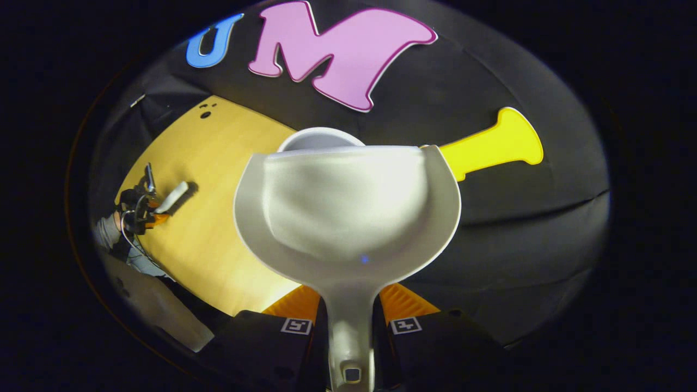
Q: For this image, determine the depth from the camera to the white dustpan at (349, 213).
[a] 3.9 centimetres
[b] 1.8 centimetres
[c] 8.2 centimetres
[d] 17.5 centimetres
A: [d]
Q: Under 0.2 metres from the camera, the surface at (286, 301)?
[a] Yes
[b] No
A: [a]
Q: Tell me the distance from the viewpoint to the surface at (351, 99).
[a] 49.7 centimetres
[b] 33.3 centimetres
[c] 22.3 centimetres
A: [b]
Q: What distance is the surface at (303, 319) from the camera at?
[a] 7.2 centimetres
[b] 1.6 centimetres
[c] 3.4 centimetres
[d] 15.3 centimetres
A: [a]
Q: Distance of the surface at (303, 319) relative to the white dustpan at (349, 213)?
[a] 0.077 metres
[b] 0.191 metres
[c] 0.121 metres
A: [c]
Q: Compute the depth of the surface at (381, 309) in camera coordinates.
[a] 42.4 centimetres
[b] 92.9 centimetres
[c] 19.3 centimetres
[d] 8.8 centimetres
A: [d]
